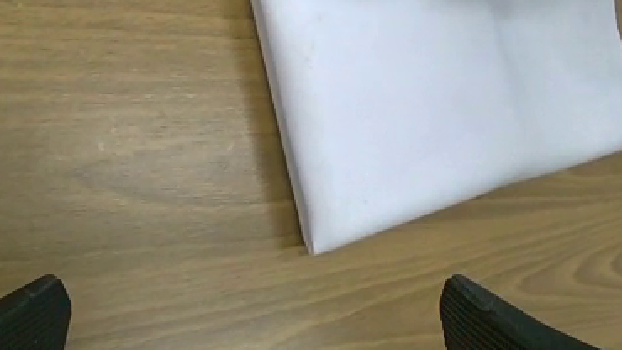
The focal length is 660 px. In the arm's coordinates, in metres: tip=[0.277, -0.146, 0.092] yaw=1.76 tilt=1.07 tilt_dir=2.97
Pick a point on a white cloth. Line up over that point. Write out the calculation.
White cloth: pixel (444, 53)
Spot straight below the gripper: (129, 284)
Offset right in the image ~ 0.122 m
Offset up in the image ~ 0.093 m
Image right, in the arm's axes = (cos(yaw), sin(yaw)) = (cos(1.76), sin(1.76)) = (-0.188, 0.982)
Image up, in the arm's axes = (-sin(yaw), cos(yaw)) = (-0.982, -0.188)
Move = offset right * image right + offset up * image up = 0.122 * (-0.188, 0.982) + 0.093 * (-0.982, -0.188) = (-0.114, 0.102) m
New position = tip + move = (0.277, -0.146) + (-0.114, 0.102) = (0.163, -0.044) m
Distance to move = sqrt((-0.114)**2 + 0.102**2) = 0.153 m
Lined up before the move (within 0.02 m)? 0.153 >= 0.02, so no
